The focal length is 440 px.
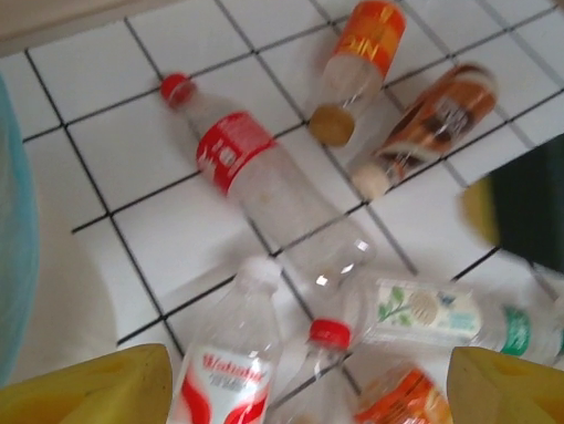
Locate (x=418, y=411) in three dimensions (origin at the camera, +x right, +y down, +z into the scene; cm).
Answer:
(8.7, 12.7, 27.5)

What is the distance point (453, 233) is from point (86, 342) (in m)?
0.32

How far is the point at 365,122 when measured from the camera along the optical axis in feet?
1.44

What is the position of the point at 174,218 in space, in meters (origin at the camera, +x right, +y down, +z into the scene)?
(-0.091, 0.006, 0.377)

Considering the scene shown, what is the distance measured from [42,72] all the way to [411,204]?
0.37 meters

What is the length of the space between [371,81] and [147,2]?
26.1cm

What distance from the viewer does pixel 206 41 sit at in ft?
1.50

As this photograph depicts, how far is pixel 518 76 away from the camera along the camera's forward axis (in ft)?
1.59

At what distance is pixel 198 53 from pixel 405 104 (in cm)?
22.1

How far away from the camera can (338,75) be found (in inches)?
16.78

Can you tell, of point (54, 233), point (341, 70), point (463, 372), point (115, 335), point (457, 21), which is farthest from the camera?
point (457, 21)

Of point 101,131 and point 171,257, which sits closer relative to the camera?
point 171,257

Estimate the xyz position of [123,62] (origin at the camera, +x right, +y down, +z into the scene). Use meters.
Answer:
(-0.156, -0.148, 0.437)

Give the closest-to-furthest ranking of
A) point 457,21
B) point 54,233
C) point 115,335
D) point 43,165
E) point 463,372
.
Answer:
point 463,372 < point 115,335 < point 54,233 < point 43,165 < point 457,21

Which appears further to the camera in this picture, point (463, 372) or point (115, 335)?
point (115, 335)

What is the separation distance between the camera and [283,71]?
0.45m

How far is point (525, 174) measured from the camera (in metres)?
0.18

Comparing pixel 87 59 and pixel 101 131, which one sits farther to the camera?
pixel 87 59

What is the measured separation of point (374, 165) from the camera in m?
0.38

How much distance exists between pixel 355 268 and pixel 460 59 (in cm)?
29.1

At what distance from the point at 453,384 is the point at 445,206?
34.3 cm

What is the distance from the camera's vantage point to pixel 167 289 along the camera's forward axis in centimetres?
35.3

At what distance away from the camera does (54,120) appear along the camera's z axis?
40.3 cm
